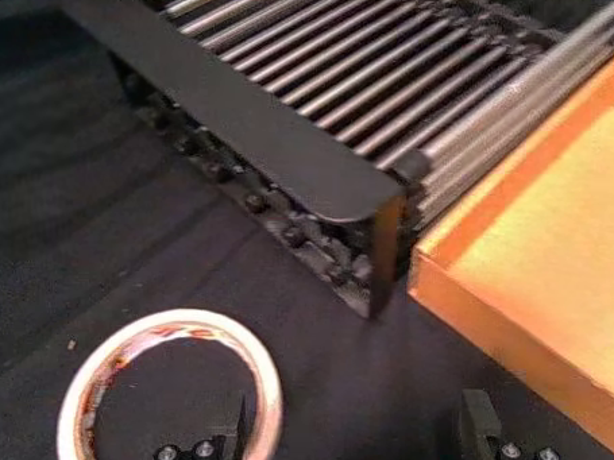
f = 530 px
Input: Estimate the distance from the camera to the point at (92, 64).
Output: ~403 millimetres.
Input: The point at (548, 180) is less than 500 millimetres from camera, true? Return a boolean.
Output: True
Input: What's the distance to the point at (3, 340) from the camera position?
Output: ~262 millimetres.
Input: Guess how far the point at (524, 185) is from the lens.
Output: ~283 millimetres.
